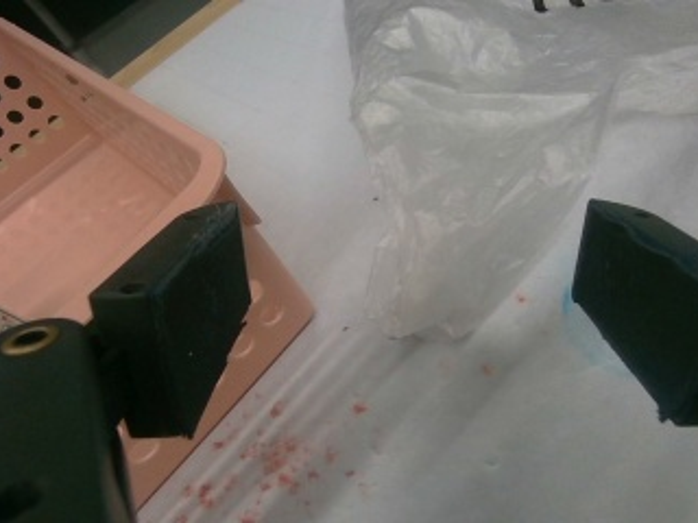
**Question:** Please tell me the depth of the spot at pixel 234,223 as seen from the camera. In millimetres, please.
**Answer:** Roughly 103 mm.

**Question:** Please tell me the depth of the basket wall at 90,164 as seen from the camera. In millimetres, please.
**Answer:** Roughly 329 mm.

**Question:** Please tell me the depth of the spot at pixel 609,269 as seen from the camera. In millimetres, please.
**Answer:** Roughly 92 mm.

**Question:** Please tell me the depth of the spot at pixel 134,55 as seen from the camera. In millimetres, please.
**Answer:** Roughly 1523 mm.

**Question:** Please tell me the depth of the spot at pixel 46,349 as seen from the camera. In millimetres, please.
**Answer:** Roughly 71 mm.

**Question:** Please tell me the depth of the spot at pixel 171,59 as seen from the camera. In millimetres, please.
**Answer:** Roughly 393 mm.

